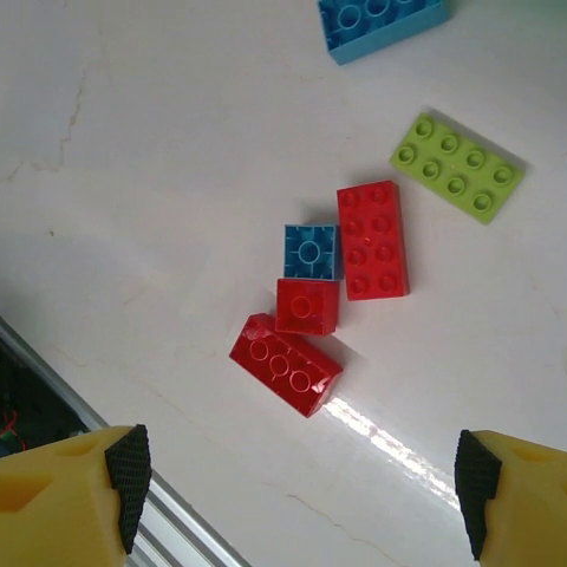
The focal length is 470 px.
After a horizontal flip of the image, would the lime green brick located at 434,154 sit on the right side of the small blue brick located at 313,245?
no
If the small blue brick located at 313,245 and the lime green brick located at 434,154 are sorted by x with reverse=False, which ends up last, the lime green brick located at 434,154 or the small blue brick located at 313,245?
the lime green brick
